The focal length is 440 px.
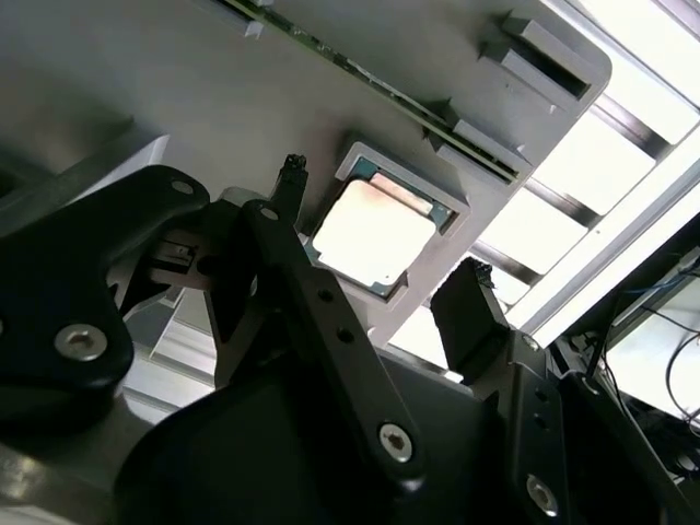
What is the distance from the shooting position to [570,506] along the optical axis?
0.068 metres

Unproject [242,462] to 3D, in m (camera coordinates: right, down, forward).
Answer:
(-0.014, 0.027, 0.058)

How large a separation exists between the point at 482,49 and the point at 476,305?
0.319ft

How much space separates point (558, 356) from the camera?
42.97 inches

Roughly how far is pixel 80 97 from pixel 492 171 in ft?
0.545

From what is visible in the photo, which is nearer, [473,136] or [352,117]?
[473,136]

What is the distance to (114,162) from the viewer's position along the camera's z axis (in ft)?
0.496

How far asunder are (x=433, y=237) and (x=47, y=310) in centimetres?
16.4

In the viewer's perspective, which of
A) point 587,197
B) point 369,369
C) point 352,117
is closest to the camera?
point 369,369

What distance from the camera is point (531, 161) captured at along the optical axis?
0.600 feet

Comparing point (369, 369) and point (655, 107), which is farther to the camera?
point (655, 107)

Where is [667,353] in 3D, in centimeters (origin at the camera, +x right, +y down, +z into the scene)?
(88.8, 26.0, 119.2)

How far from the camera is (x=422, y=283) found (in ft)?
0.714

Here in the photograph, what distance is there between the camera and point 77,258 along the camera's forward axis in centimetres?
7.2

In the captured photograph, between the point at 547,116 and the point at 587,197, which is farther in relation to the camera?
the point at 587,197

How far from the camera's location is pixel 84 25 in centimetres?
16.0

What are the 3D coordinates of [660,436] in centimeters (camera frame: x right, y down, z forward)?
(109.8, 62.2, 151.0)

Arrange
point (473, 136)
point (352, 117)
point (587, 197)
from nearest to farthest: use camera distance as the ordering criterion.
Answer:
point (473, 136) → point (352, 117) → point (587, 197)

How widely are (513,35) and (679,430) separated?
1.844 meters

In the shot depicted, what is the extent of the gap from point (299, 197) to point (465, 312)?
2.42 inches

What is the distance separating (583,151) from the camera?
187 millimetres

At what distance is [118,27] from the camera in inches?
6.29

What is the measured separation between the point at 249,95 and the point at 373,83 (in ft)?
0.174
